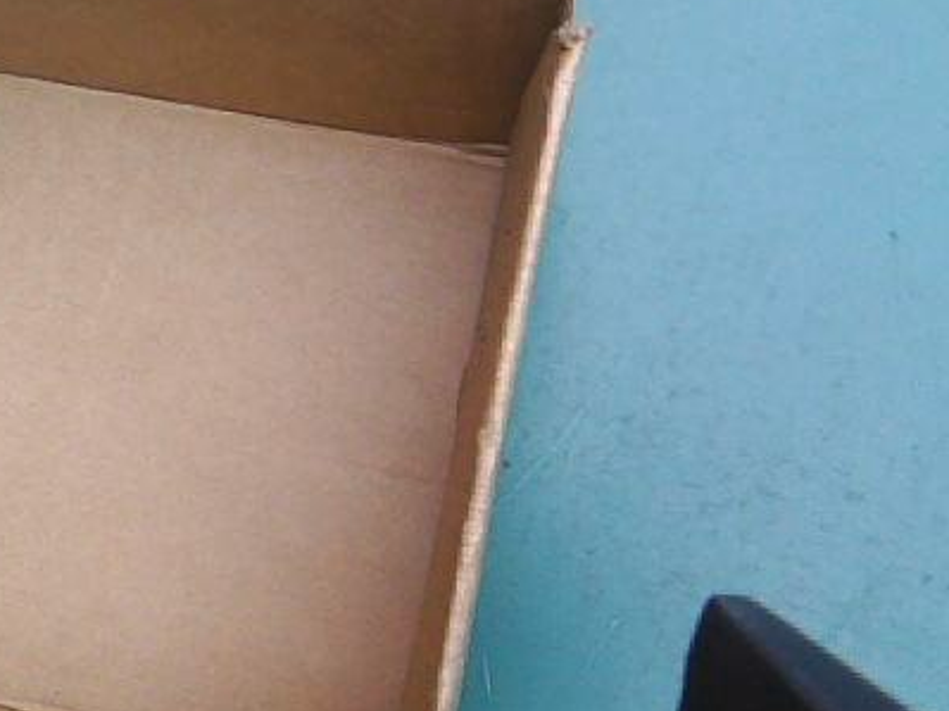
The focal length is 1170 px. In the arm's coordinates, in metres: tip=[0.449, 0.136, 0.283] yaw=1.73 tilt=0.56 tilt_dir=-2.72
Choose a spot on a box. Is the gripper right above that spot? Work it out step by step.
Box: at (41, 250)
Going straight down, the gripper lands at: (417, 618)
Gap right in the image ≈ -0.108 m
Gap up in the image ≈ 0.099 m
Image right, in the arm's axes = (cos(yaw), sin(yaw)) = (cos(1.73), sin(1.73)) = (-0.159, 0.987)
Image up, in the arm's axes = (-sin(yaw), cos(yaw)) = (-0.987, -0.159)
Move = gap right × image right + gap up × image up = -0.108 × (-0.159, 0.987) + 0.099 × (-0.987, -0.159) = (-0.081, -0.122) m
New position = tip + move = (0.449, 0.136) + (-0.081, -0.122) = (0.368, 0.014) m
Length of the move = √((-0.081)² + (-0.122)²) = 0.146 m
Lined up (within 0.02 m)? 0.146 ≥ 0.02, so no
